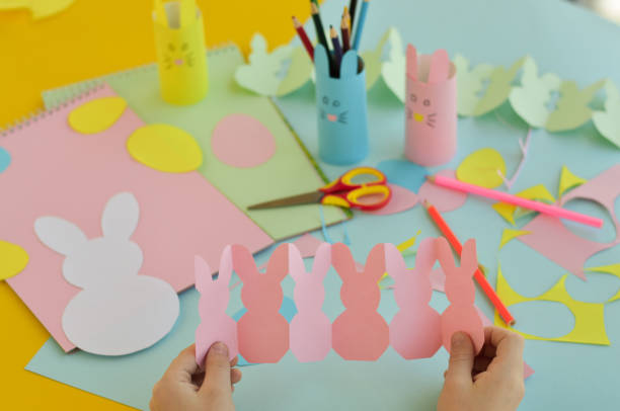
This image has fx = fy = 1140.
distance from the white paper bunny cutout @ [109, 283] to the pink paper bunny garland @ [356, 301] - 239 millimetres
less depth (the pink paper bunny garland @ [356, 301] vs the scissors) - The pink paper bunny garland
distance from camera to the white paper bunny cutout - 1036 millimetres
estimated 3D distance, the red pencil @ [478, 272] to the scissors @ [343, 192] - 171 millimetres
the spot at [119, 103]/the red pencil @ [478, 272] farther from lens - The spot at [119, 103]
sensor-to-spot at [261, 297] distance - 942 millimetres
